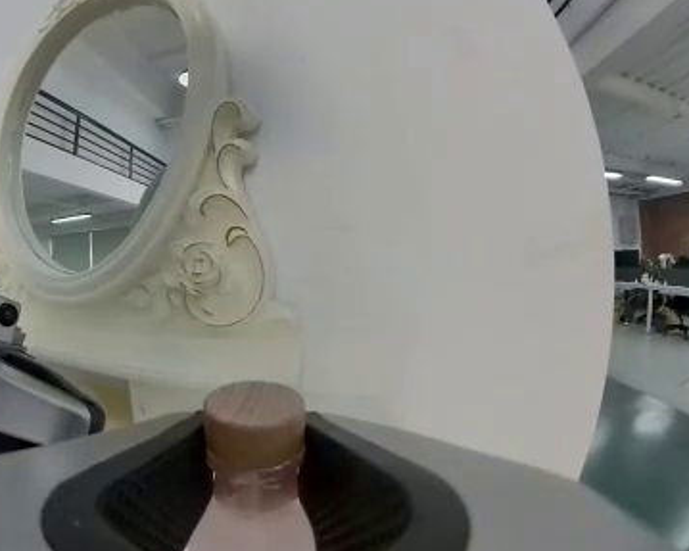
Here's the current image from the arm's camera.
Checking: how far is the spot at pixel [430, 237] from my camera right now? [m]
Close to 0.395 meters.
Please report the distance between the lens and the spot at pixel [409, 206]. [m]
About 0.390 meters.
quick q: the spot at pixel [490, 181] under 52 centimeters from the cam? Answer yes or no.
Yes.
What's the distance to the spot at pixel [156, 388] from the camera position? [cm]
Estimated at 23.6 centimeters.
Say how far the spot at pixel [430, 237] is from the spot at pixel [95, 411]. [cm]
I get 39.5 centimeters.
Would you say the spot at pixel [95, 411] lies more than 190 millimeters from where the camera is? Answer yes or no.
No.
